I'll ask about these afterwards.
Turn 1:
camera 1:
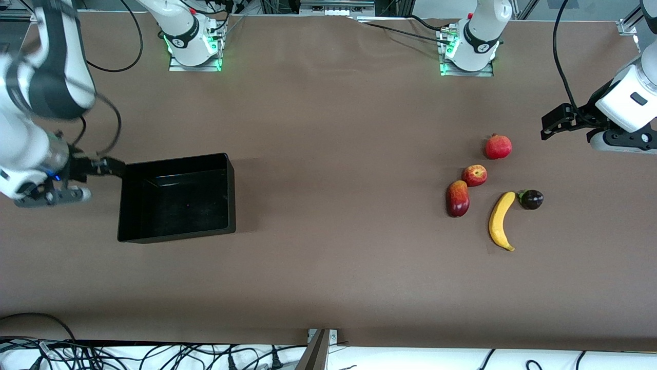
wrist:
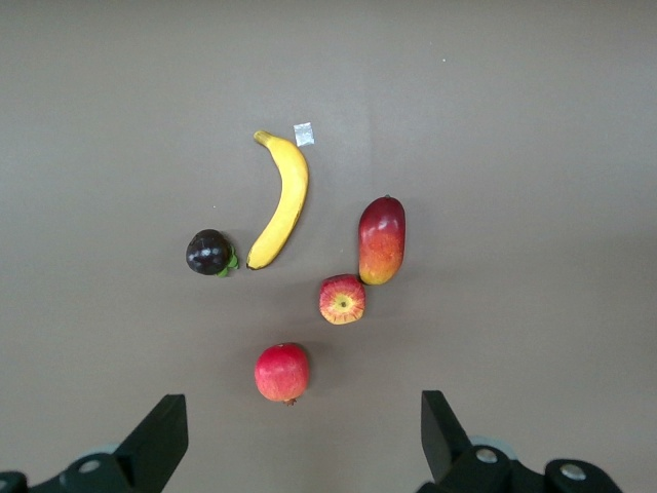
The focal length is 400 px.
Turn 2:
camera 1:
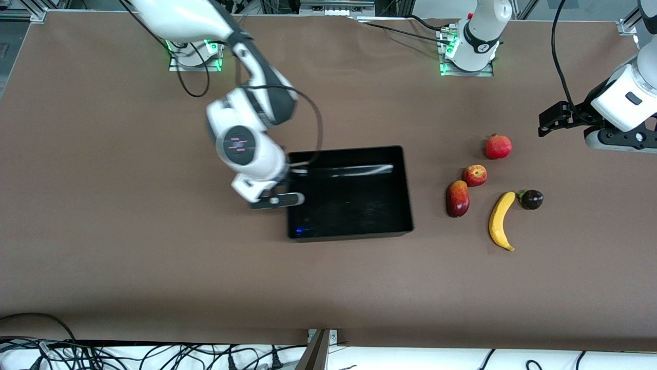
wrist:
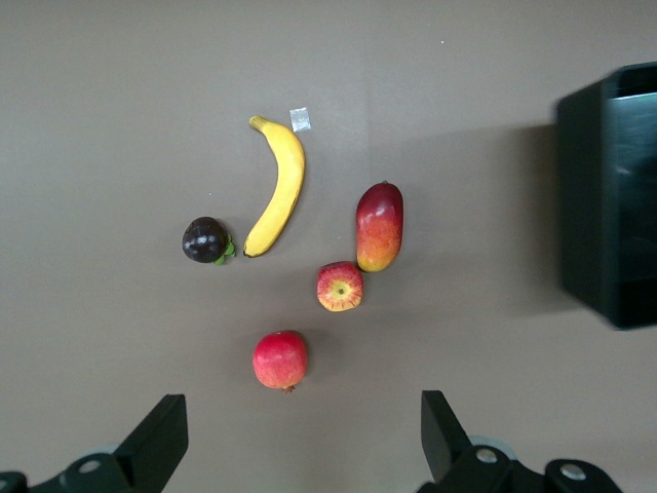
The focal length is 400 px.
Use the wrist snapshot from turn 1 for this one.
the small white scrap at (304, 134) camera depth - 55 cm
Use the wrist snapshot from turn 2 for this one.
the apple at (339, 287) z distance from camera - 53 cm
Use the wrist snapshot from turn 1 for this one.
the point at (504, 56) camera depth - 53 cm
